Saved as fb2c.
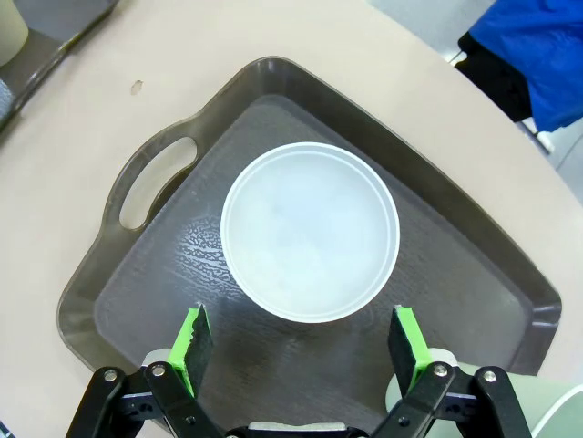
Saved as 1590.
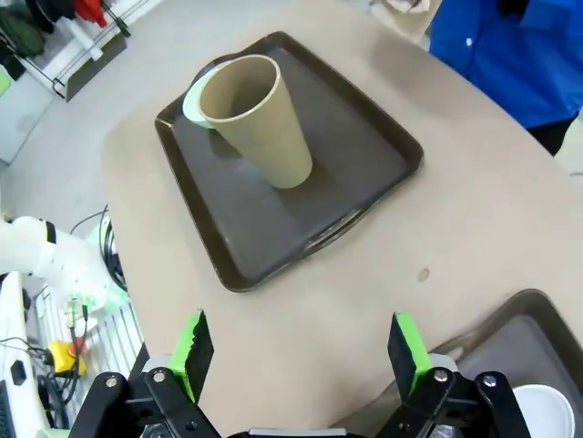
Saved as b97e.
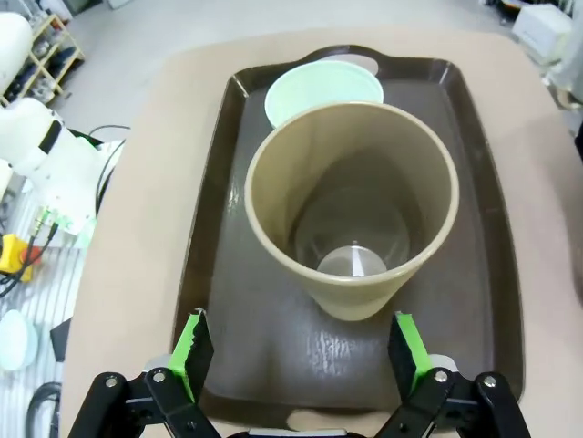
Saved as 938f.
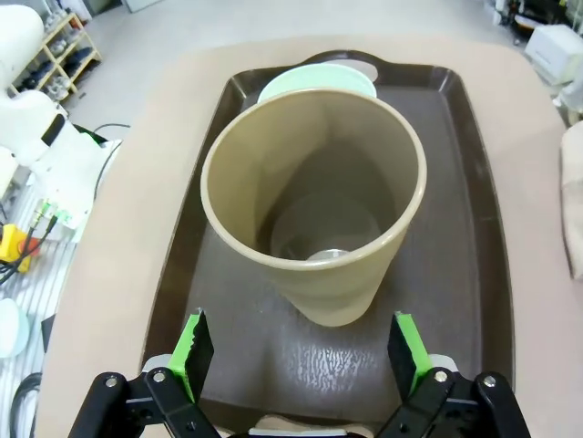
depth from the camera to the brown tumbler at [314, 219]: 9 in
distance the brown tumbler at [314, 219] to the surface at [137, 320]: 8 in
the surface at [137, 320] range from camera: 11 in
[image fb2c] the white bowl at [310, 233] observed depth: 10 in
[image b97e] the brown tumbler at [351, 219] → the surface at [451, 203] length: 5 in
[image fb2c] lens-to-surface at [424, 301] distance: 10 in
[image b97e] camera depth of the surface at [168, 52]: 80 in
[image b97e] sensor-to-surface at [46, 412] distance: 16 in
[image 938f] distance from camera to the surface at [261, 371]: 9 in
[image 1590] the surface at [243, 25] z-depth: 81 in
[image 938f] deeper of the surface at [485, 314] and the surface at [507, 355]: the surface at [485, 314]
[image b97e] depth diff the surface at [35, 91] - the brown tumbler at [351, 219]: 66 in
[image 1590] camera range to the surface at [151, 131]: 23 in
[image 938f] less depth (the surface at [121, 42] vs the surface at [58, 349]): the surface at [58, 349]
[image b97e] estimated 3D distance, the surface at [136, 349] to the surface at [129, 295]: 2 in
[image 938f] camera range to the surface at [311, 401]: 9 in
